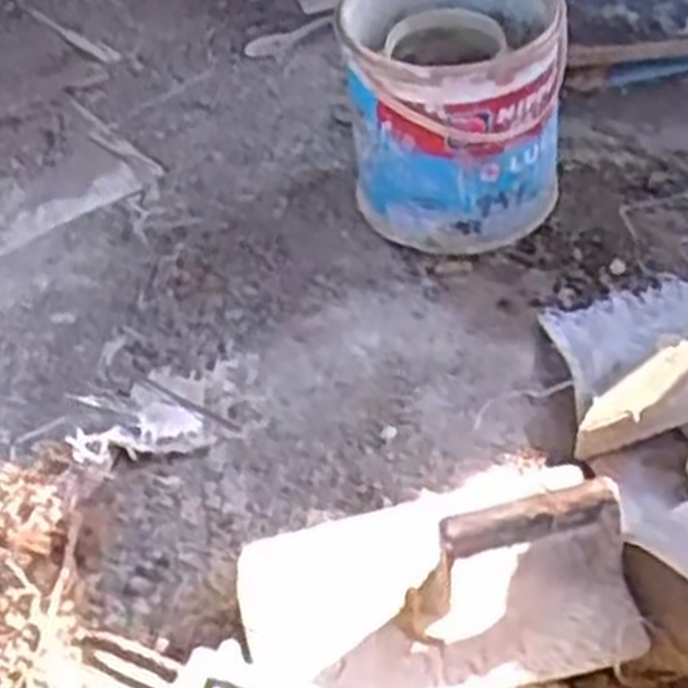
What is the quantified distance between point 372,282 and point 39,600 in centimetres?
35.4

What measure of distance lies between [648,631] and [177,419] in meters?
0.369

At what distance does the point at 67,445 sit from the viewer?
823 millimetres

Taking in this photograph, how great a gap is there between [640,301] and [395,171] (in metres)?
0.221

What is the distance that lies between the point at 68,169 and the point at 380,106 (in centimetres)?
36.9

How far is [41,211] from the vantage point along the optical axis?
42.88 inches

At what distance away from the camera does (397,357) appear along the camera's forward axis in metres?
0.915

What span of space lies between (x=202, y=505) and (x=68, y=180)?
1.350 ft

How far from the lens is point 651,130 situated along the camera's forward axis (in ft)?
3.573

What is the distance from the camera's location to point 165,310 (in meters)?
0.968

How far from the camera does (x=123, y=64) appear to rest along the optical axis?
1235 millimetres

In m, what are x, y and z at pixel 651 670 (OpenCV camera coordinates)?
(0.181, 0.191, 0.694)

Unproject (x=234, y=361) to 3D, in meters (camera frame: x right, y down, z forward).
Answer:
(-0.083, 0.013, 0.918)

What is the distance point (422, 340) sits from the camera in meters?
0.927

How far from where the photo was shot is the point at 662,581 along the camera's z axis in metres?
0.698

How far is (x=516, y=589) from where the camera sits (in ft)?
2.342

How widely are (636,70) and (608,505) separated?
1.896 feet

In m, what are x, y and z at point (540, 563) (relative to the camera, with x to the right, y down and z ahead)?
(0.121, 0.134, 0.723)
